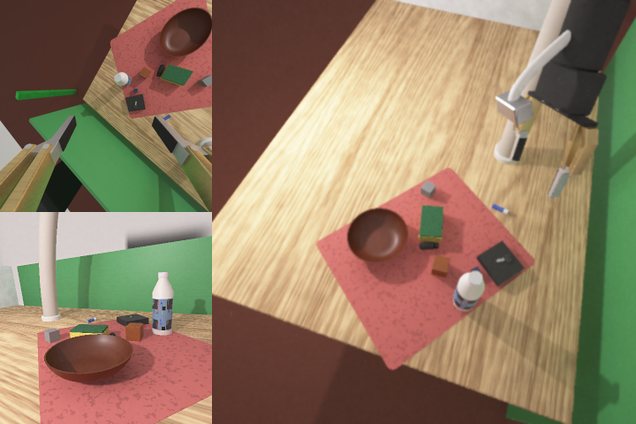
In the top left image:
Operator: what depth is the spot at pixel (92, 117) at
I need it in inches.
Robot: 26.4 in.
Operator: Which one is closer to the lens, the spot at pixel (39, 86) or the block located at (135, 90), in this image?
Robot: The block located at (135, 90).
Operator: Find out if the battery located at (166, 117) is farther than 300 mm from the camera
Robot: Yes.
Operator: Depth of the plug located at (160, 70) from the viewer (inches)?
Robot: 16.4 in.
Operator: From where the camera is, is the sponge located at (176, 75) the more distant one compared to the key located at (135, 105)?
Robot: No.
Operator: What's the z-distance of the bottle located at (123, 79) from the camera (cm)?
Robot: 36.8 cm.
